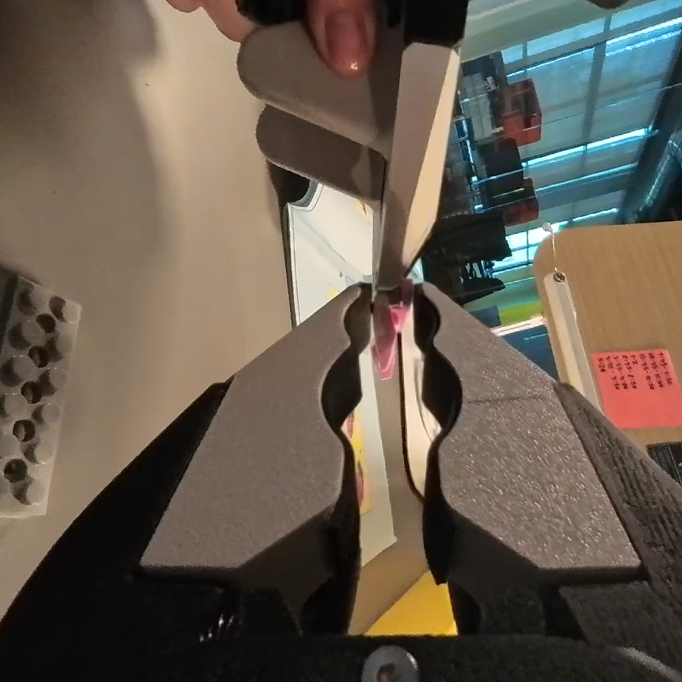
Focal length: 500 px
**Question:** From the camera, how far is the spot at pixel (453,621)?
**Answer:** Looks like 23.7 cm.

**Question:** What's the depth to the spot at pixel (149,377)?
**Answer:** Depth: 15.6 cm.

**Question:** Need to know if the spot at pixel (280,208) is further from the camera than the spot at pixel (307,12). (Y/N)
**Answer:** Y

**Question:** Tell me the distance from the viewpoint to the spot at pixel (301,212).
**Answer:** It's roughly 29.3 cm from the lens.

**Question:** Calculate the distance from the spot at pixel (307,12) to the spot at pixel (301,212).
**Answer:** 16.2 cm or so.

